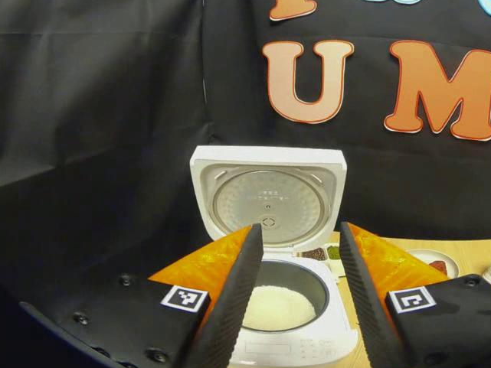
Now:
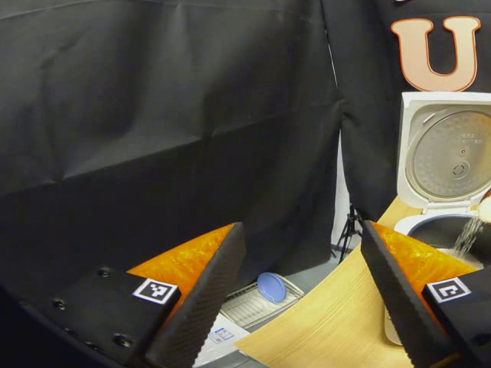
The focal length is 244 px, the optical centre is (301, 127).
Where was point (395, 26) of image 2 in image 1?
[266, 48]
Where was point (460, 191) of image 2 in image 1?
[278, 239]
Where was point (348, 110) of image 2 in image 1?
[217, 133]
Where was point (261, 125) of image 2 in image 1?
[115, 152]
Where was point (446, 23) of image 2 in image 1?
[317, 47]
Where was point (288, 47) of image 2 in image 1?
[150, 70]
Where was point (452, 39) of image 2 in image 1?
[321, 65]
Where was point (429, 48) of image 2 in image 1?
[296, 74]
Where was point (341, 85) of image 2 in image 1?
[209, 107]
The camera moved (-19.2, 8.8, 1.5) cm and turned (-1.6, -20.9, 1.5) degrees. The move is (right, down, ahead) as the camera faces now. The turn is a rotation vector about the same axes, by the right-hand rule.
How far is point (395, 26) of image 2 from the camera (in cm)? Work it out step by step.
In image 1: (266, 48)
Lens distortion: too large to triangulate
Estimated depth ≈ 82.1 cm
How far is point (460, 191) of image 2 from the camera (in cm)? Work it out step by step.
In image 1: (278, 239)
Lens distortion: too large to triangulate
Estimated depth ≈ 38.0 cm
